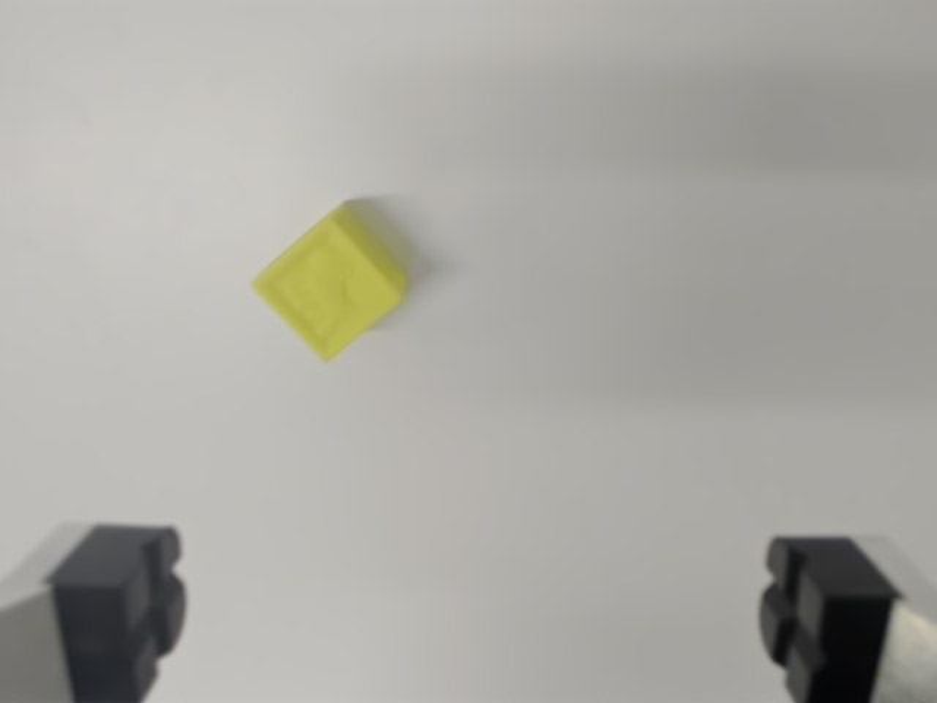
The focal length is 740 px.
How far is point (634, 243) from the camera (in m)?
0.42
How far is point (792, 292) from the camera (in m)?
0.43
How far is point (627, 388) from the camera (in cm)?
44.5
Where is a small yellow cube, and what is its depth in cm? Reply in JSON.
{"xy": [331, 280], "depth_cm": 36.9}
